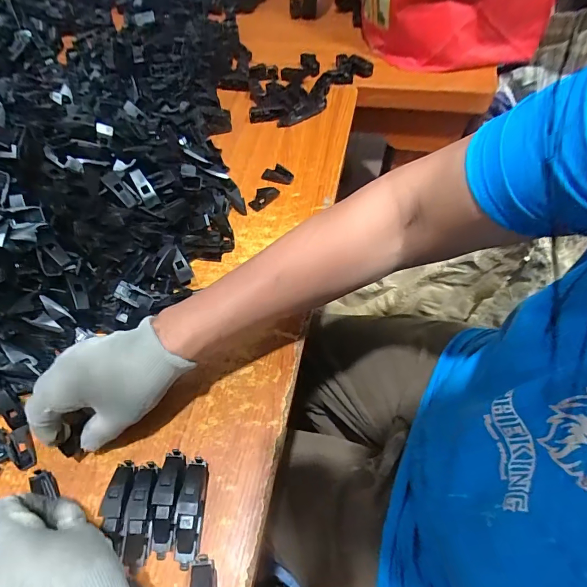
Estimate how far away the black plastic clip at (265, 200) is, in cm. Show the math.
Edge pixels: (250, 208), (275, 187)
True size ≈ 4.2 cm
Apparent size = √((275 - 250)² + (208 - 187)²) = 33 px
Focal length ≈ 380 px
Depth = focal length · true size / apparent size = 380 · 4.2 / 33 = 48.4 cm
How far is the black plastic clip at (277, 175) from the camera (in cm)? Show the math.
Edge pixels: (264, 170), (294, 178)
True size ≈ 4.1 cm
Apparent size = √((294 - 264)² + (178 - 170)²) = 31 px
Depth = focal length · true size / apparent size = 380 · 4.1 / 31 = 50.3 cm
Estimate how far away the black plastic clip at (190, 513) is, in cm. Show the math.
Edge pixels: (198, 459), (183, 568)
True size ≈ 8.9 cm
Apparent size = √((198 - 183)² + (568 - 459)²) = 110 px
Depth = focal length · true size / apparent size = 380 · 8.9 / 110 = 30.7 cm
